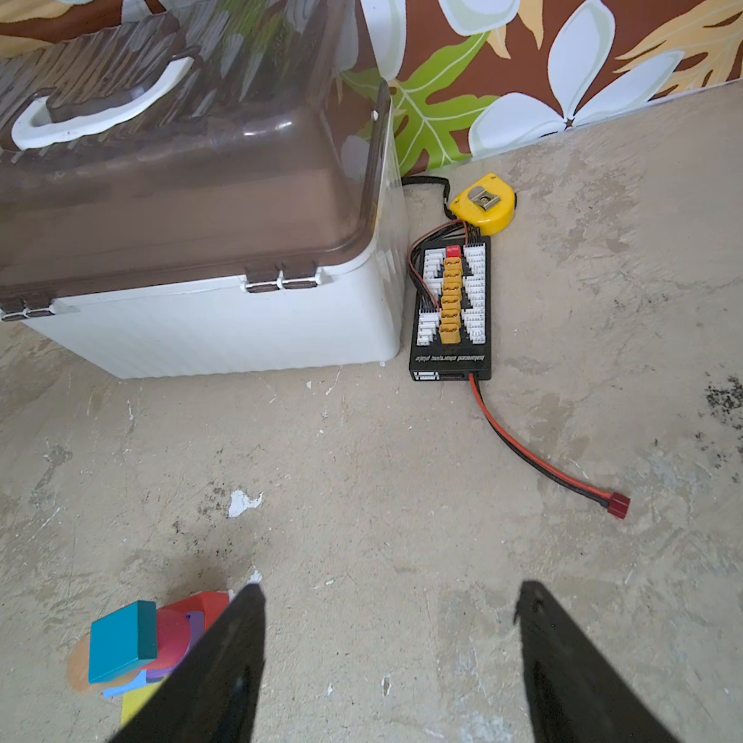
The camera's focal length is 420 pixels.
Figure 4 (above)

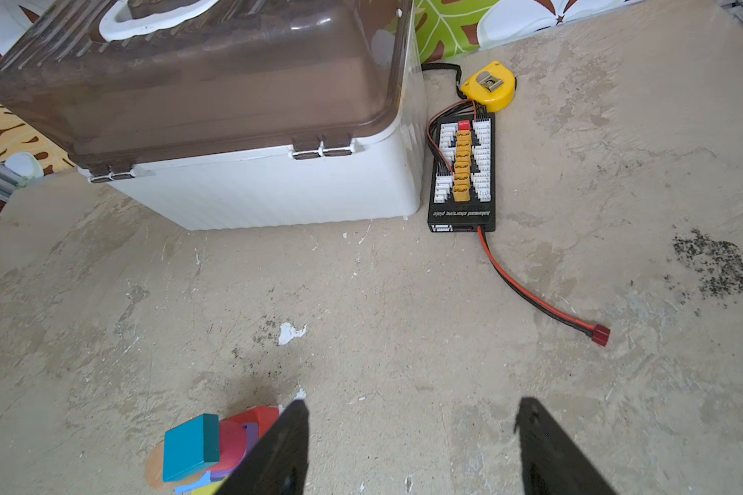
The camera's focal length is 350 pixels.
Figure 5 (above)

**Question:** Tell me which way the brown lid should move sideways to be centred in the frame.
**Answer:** Right.

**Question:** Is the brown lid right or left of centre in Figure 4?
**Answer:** Left.

